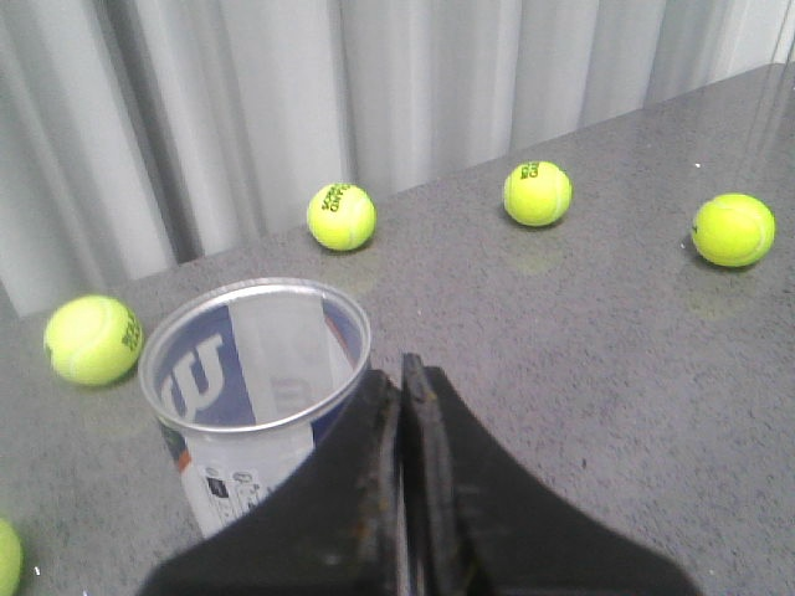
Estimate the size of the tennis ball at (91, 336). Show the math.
Real size ~ 6.7 cm
Opposite edges: (74, 301), (114, 381)
Apparent size = sqrt((114 - 74)**2 + (381 - 301)**2) = 89 px
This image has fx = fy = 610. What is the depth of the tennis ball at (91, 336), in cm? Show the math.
Distance from the camera = focal length * real size / apparent size = 610 * 6.7 / 89 = 45.9 cm
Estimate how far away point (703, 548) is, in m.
0.35
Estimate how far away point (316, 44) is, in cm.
59.1
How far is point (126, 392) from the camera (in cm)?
47.7
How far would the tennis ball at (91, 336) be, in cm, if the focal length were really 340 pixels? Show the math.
Distance from the camera = focal length * real size / apparent size = 340 * 6.7 / 89 = 25.6 cm
